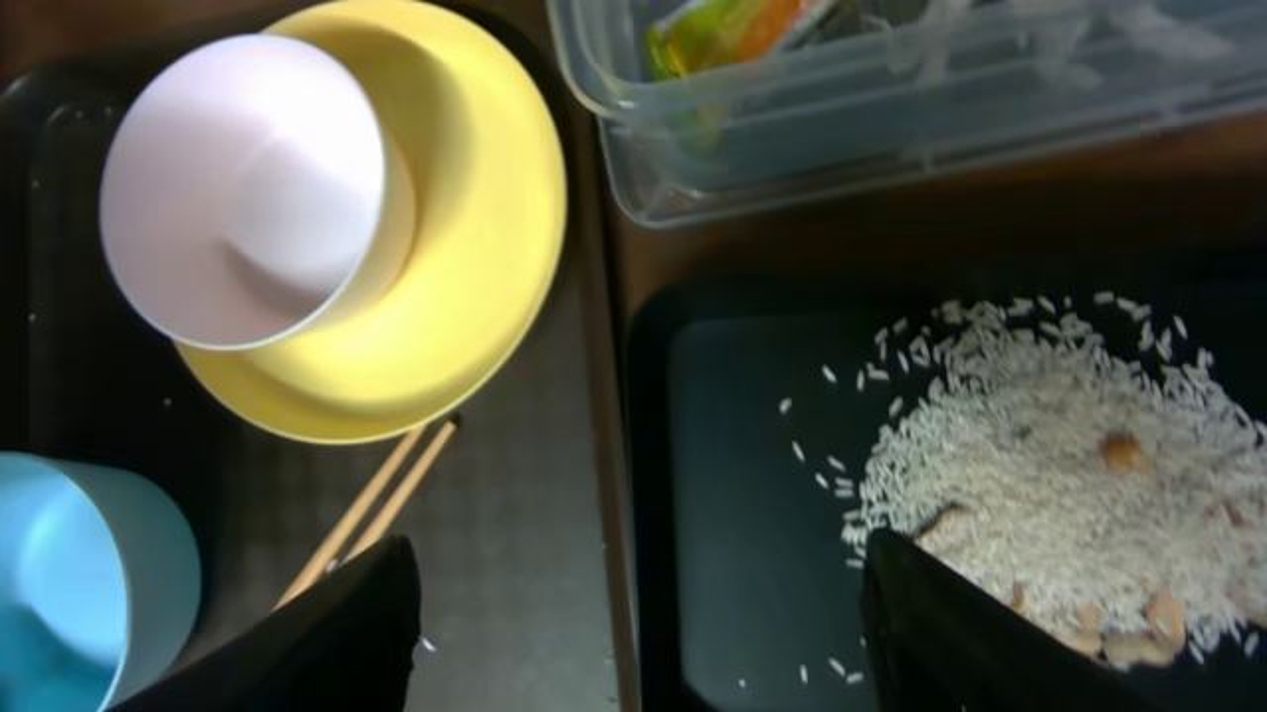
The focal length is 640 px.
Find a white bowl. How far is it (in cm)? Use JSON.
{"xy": [258, 186], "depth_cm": 28.2}
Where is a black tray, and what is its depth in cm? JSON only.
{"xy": [749, 586], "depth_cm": 24.1}
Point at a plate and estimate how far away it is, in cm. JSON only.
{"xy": [353, 382], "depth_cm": 27.3}
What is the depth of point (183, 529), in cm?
27.2
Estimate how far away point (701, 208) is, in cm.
25.4
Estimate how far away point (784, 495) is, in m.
0.241
